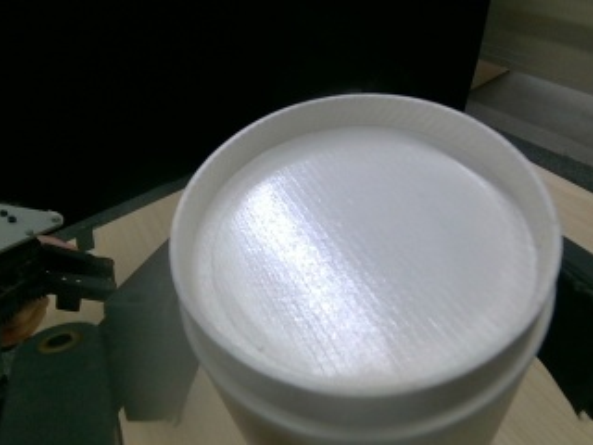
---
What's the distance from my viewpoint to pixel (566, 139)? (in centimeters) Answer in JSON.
{"result_cm": 165.5}
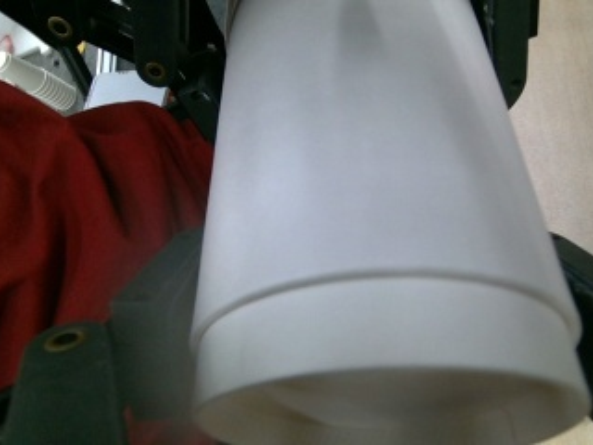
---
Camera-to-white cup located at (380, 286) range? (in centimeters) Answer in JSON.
{"result_cm": 4.9}
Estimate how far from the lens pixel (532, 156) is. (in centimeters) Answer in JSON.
{"result_cm": 17.0}
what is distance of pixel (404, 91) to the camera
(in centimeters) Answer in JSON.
{"result_cm": 6.0}
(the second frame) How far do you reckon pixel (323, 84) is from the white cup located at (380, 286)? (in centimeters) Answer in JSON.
{"result_cm": 3.3}
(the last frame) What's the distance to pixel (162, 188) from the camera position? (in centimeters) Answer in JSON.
{"result_cm": 26.2}
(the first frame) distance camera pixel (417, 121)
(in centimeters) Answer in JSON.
{"result_cm": 8.8}
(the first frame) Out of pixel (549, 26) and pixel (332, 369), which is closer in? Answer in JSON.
{"result": "pixel (332, 369)"}
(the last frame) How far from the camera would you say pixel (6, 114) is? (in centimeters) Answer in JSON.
{"result_cm": 28.8}
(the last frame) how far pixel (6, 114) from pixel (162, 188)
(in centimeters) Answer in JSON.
{"result_cm": 12.6}
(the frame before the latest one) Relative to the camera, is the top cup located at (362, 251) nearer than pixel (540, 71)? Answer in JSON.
{"result": true}
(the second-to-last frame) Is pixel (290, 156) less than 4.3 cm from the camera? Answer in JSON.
{"result": false}
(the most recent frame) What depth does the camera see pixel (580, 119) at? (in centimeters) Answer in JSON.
{"result_cm": 16.6}
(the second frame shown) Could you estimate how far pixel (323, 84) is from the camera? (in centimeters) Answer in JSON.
{"result_cm": 6.2}
